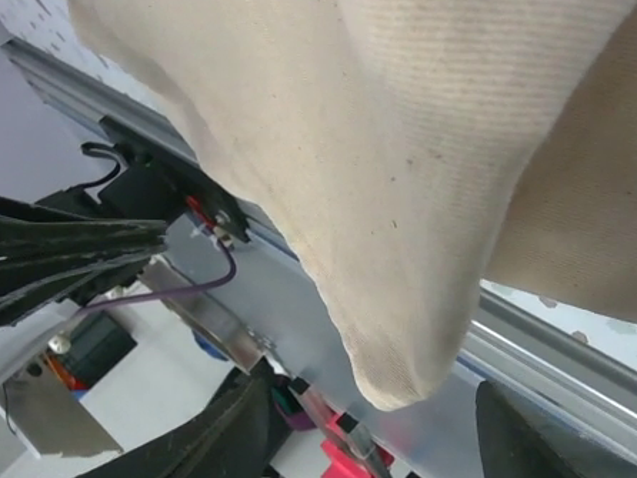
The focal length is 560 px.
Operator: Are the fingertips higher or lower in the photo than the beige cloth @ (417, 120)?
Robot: Lower
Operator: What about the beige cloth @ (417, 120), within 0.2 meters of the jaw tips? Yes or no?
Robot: Yes
